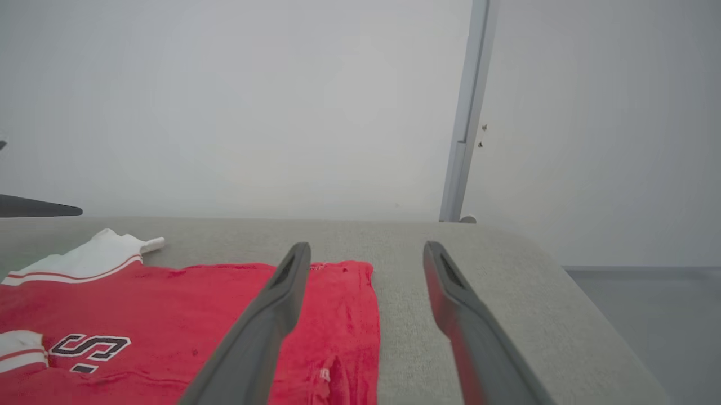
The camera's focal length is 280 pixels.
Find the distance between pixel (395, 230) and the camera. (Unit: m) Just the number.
0.406
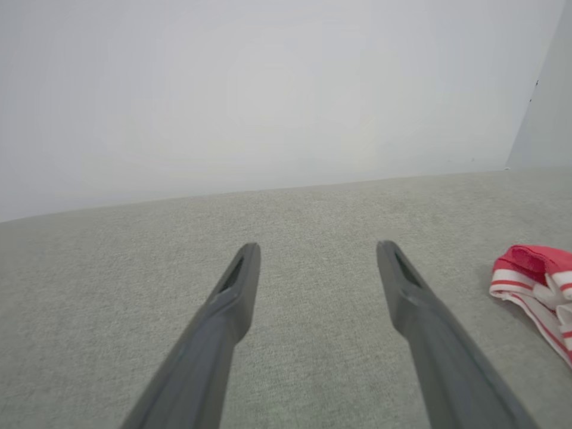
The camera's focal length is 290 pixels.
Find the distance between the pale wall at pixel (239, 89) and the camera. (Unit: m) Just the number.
0.488
